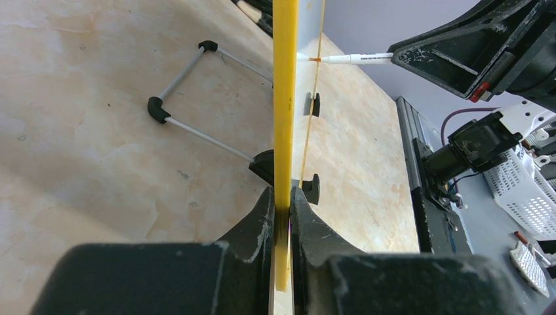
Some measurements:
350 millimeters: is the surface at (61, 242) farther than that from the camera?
No
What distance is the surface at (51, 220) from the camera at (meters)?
0.16
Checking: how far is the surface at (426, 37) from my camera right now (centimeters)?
26
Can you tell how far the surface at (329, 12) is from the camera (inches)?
29
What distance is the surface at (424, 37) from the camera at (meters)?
0.27
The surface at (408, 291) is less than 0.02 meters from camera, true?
No
